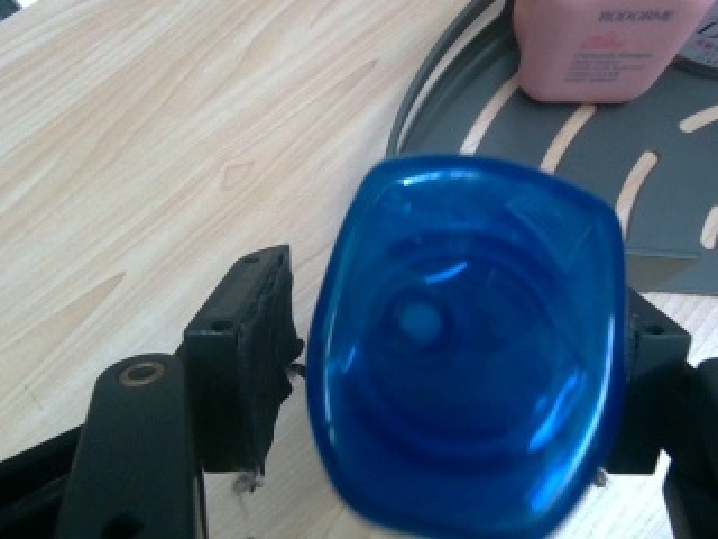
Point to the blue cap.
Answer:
[467,349]

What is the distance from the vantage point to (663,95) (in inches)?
10.02

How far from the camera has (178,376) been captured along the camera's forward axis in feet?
0.231

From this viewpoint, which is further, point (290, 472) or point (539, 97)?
point (539, 97)

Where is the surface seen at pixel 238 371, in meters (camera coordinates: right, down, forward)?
(-0.019, 0.016, 0.077)

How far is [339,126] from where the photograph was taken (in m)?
0.260

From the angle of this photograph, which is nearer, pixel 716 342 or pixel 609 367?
pixel 609 367

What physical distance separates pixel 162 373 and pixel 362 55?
249 mm

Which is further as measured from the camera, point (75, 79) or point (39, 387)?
point (75, 79)

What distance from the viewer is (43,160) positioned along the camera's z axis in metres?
0.264

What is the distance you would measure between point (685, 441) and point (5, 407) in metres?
0.253

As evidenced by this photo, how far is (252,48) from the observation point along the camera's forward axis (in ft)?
0.931

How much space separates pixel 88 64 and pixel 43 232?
0.109 meters

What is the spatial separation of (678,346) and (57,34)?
1.175ft

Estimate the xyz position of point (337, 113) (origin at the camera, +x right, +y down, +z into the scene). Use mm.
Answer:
(-11, -84, 263)

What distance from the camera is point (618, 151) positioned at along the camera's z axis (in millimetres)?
244

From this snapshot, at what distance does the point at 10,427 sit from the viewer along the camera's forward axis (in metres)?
0.213

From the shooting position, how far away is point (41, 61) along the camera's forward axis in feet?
0.953
